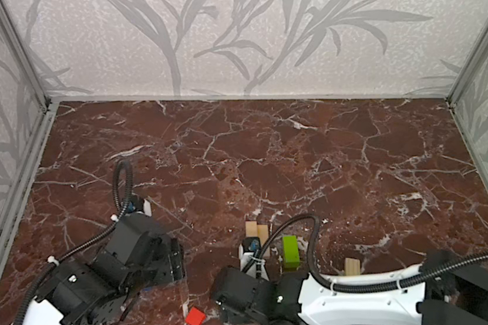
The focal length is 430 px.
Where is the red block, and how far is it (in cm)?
(195, 317), 84.9 cm
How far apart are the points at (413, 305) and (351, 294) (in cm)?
8.4
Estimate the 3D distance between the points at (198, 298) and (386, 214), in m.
0.471
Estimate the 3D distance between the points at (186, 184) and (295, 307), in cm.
52.4
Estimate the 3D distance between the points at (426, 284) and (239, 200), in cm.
58.0
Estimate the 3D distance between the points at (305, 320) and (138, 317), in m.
0.405
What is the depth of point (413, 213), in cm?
101.1
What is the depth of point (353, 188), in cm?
105.4
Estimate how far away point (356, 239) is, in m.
0.968
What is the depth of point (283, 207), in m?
1.020
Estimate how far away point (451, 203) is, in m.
1.027
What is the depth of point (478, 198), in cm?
103.6
